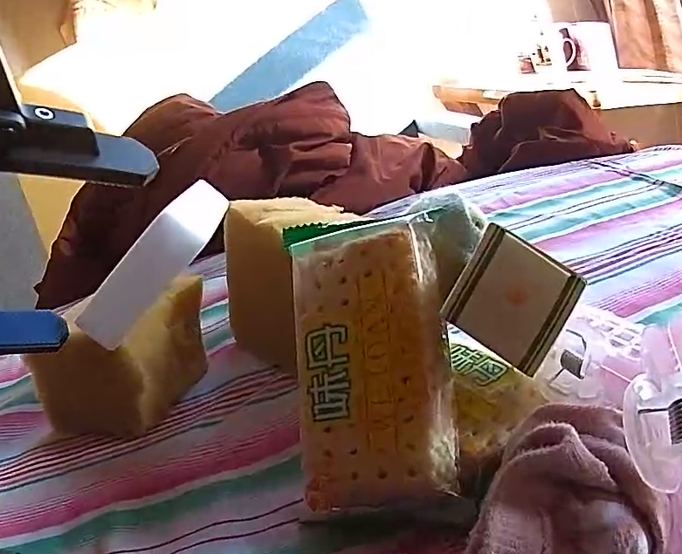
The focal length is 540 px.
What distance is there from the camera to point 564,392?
6.83 inches

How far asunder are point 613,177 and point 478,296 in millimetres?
407

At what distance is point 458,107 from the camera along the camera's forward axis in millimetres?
1241

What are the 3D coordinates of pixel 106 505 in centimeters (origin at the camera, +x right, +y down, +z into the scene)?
(-9.5, 9.3, 19.0)

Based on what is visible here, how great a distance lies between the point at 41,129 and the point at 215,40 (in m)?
0.936

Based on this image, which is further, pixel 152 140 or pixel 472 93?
pixel 472 93

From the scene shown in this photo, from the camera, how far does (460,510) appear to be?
0.150 metres

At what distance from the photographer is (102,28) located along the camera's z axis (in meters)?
1.028

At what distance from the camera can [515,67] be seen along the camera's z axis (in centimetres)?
122.1

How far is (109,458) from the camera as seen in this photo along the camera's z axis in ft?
0.737

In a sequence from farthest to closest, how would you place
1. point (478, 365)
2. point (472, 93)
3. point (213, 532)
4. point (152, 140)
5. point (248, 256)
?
point (472, 93), point (152, 140), point (248, 256), point (478, 365), point (213, 532)

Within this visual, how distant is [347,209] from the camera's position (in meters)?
0.462

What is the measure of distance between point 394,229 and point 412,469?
7.6 cm

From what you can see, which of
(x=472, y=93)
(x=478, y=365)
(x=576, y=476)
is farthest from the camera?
(x=472, y=93)

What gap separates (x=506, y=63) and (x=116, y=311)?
4.185 feet

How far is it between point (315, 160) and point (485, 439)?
324 millimetres

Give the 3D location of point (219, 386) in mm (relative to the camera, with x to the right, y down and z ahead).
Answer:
(-62, 56, 267)

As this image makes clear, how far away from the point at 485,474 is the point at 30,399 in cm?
26.7

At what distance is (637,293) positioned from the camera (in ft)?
0.887

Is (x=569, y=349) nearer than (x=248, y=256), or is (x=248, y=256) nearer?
(x=569, y=349)

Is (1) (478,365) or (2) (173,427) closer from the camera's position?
(1) (478,365)

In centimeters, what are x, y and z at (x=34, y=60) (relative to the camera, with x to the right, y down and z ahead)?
(-67.8, -57.3, 108.1)

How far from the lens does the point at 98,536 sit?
17.2 cm
